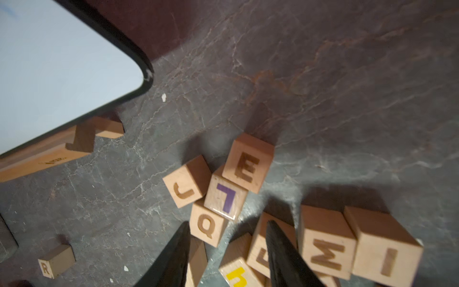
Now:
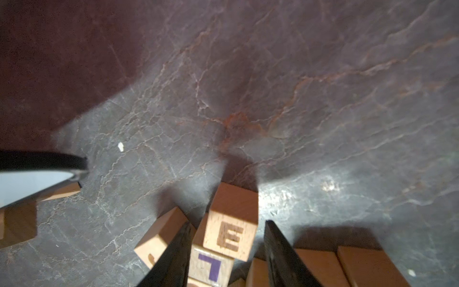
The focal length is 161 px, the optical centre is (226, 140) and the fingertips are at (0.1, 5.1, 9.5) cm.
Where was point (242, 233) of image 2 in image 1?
[257, 164]
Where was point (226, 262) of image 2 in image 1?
[240, 193]
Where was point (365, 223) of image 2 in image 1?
[373, 184]
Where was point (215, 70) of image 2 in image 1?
[251, 34]
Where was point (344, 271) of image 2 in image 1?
[350, 228]
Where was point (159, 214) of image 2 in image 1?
[184, 161]
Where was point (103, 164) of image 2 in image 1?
[146, 112]
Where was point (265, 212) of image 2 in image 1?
[278, 165]
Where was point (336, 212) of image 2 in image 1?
[345, 170]
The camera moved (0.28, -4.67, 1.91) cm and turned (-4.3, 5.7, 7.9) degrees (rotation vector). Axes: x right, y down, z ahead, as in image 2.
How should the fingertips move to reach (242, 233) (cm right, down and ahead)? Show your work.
Same point in image 1: (257, 164)
Lens distortion: small
Without the rotation = (257, 164) rotated by (4.3, -5.7, -7.9) degrees = (243, 148)
Shift in y = 148 − 233 = -85 px
Pixels from centre = 148 − 140 = 8 px
Depth = (focal length × move down − pixels from centre × move ahead) ÷ shift = (161 × (-4.67) − 8 × 1.91) ÷ (-85) = (-751.87 − 15.28) ÷ (-85) = -767.15 ÷ (-85) = 9.0 cm
Right of the camera ≈ 0.9 cm
Down from the camera ≈ 4.9 cm
From the fingertips = (right, down, depth) − fingertips = (0.9, 4.9, 9.0) − (0.1, 5.1, 9.5) = (0.8, -0.2, -0.5) cm
Would closing now pinch that exact spot? yes
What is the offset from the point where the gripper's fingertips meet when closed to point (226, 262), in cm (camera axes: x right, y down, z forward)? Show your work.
Same point in image 1: (240, 193)
Lens distortion: small
Without the rotation = (240, 193) rotated by (4.3, -5.7, -7.9) degrees = (230, 178)
Shift in y = 178 − 262 = -84 px
Pixels from centre = 178 − 140 = 38 px
Depth = (focal length × move down − pixels from centre × move ahead) ÷ shift = (161 × (-4.67) − 38 × 1.91) ÷ (-84) = (-751.87 − 72.58) ÷ (-84) = -824.45 ÷ (-84) = 9.8 cm
Right of the camera ≈ 0.0 cm
Down from the camera ≈ 7.0 cm
From the fingertips = (right, down, depth) − fingertips = (0.0, 7.0, 9.8) − (0.1, 5.1, 9.5) = (-0.1, 1.9, 0.3) cm
Would closing now pinch that exact spot? no
